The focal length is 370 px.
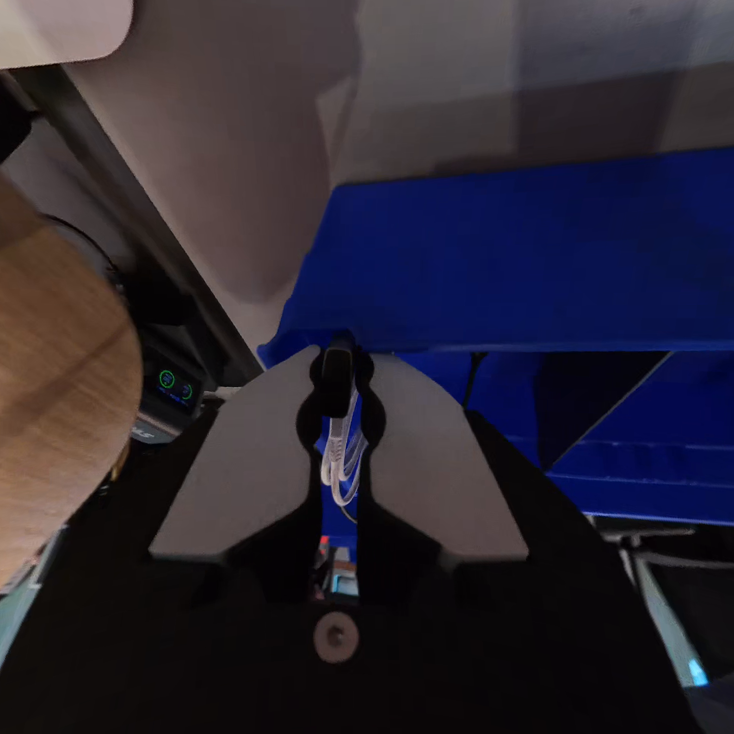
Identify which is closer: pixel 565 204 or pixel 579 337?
pixel 579 337

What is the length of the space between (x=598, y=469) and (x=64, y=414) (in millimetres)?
318

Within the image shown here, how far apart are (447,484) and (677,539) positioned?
1067 mm

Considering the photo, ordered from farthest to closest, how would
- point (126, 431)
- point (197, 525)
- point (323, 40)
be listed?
point (323, 40) → point (126, 431) → point (197, 525)

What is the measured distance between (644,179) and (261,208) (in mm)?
166

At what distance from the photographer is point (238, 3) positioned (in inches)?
4.97

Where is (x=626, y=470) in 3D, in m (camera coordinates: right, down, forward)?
(0.185, 0.075, 0.281)

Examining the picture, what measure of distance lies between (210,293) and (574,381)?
0.782 ft

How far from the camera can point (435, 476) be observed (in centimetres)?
7.8

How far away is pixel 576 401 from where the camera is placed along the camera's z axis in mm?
221

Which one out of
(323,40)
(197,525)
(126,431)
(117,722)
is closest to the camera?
(117,722)

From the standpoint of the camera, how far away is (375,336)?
0.382ft

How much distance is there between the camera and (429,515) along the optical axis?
0.227 feet

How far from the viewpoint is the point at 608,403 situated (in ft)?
0.62

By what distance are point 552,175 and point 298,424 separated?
146 millimetres

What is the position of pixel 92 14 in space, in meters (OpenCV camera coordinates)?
(-0.095, -0.121, 0.125)

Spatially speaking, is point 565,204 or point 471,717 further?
point 565,204

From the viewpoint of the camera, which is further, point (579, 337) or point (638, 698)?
point (579, 337)

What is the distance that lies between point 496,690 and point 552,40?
17.9cm

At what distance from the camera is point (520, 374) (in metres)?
0.29

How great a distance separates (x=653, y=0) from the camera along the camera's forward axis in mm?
125

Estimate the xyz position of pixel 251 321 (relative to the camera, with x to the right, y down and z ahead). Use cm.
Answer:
(-9.0, -3.4, 27.9)

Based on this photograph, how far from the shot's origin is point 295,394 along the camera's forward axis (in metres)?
0.10
